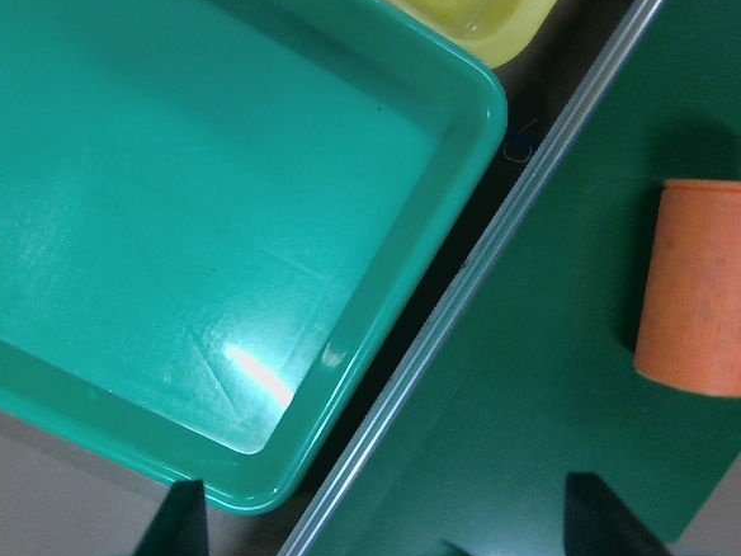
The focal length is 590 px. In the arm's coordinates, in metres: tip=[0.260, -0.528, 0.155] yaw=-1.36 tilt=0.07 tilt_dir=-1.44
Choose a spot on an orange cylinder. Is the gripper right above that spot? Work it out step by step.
Orange cylinder: pixel (688, 343)
Going straight down, the gripper lands at: (344, 364)
Gap right in the image ≈ 0.129 m
Gap up in the image ≈ 0.020 m
Image right, in the arm's axes = (cos(yaw), sin(yaw)) = (cos(-1.36), sin(-1.36)) = (0.209, -0.978)
Image up, in the arm's axes = (-sin(yaw), cos(yaw)) = (0.978, 0.209)
Move = gap right × image right + gap up × image up = 0.129 × (0.209, -0.978) + 0.020 × (0.978, 0.209) = (0.047, -0.122) m
Target = tip + move = (0.260, -0.528) + (0.047, -0.122) = (0.307, -0.650) m
Distance to move = √(0.047² + (-0.122)²) = 0.131 m
Lined up (within 0.02 m)? 0.131 ≥ 0.02, so no
